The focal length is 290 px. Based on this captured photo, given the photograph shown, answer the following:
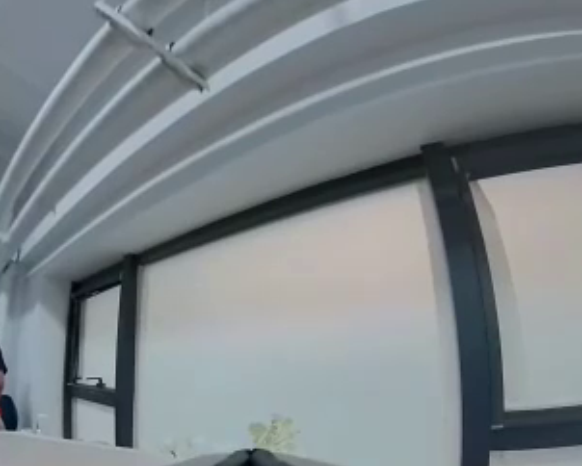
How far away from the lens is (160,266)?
154.1 centimetres

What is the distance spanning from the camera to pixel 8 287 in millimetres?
1892

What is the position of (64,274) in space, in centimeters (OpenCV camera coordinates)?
(-169.7, 22.9, 181.5)

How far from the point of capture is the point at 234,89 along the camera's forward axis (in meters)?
0.997

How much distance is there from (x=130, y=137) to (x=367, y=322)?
112.4cm

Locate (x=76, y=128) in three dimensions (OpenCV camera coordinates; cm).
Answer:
(-88.0, -49.6, 106.5)

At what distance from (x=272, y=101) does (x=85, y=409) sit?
2192 millimetres

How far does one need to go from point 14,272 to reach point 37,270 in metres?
0.472

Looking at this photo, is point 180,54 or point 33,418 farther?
point 33,418

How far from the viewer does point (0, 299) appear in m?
1.835

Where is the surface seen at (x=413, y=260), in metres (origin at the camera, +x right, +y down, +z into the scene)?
(0.399, 0.079, 0.931)

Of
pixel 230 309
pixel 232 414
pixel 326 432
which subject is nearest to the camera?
pixel 326 432

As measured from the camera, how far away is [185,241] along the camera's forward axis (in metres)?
1.435

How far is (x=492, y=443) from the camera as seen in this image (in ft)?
1.841

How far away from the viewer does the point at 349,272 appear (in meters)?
1.014

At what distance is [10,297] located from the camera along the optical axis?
1.880 meters

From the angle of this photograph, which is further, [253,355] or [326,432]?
[253,355]

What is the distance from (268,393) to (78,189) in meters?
1.410

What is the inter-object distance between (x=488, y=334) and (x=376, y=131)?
2.184ft

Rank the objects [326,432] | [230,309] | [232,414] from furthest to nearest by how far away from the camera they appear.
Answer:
[230,309] > [232,414] > [326,432]

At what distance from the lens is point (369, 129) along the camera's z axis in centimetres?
91.1

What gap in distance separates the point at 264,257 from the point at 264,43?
0.765 metres
